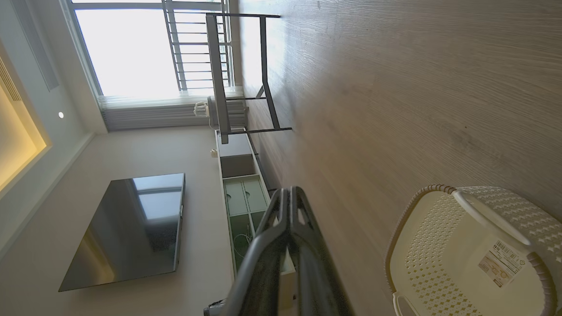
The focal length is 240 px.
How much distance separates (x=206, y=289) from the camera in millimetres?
1459

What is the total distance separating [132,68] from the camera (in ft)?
9.82

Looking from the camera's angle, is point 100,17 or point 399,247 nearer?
point 399,247

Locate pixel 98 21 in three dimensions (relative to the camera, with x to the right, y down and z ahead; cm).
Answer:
(-207.8, -156.3, 265.4)

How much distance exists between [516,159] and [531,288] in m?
0.21

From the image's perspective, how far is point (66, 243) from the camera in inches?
65.05

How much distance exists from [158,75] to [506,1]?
3.49 m

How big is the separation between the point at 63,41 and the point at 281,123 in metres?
2.59

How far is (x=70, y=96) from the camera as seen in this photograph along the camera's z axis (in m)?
2.73

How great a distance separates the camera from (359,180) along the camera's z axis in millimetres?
847

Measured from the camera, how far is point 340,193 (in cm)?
101.0

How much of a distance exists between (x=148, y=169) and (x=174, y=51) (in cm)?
159.2

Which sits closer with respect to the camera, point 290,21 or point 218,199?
point 290,21

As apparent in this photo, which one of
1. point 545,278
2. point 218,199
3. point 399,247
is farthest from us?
point 218,199

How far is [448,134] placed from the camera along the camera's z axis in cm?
48.9

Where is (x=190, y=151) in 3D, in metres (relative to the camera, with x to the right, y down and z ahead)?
(-1.027, -0.076, 2.735)

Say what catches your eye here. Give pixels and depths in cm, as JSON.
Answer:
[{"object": "wall screen", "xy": [128, 229], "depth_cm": 167.7}, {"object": "low cabinet", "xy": [236, 189], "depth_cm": 187.6}, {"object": "basket", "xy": [462, 194], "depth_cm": 33.3}]

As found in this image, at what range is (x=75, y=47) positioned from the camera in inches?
99.24
